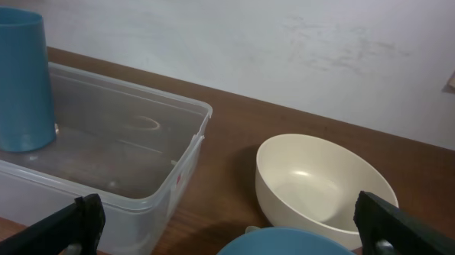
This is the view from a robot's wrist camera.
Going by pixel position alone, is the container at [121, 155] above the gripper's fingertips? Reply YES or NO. YES.
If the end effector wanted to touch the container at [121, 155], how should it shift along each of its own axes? Shift 15 cm to the left, 13 cm down and 23 cm forward.
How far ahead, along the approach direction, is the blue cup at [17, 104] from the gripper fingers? 20 cm along the approach axis.
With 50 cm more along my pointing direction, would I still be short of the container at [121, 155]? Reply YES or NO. NO
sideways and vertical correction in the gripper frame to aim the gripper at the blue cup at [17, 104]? To center the blue cup at [17, 104] on the tool axis, the gripper moves 25 cm to the left and 4 cm down.
